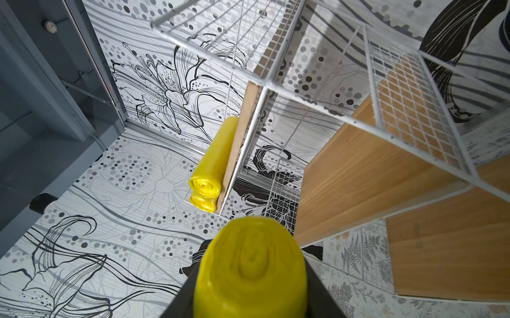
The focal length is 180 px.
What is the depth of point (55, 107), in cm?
187.8
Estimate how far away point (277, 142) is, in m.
0.620
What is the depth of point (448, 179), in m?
0.130
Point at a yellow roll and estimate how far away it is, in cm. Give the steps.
Pixel: (252, 273)
Opposite edges: (200, 267), (305, 267)
Apparent size = 305 − 200 = 105 px
Real size ≈ 4.2 cm
Distance from the camera = focal length × real size / apparent size = 180 × 4.2 / 105 = 7.2 cm
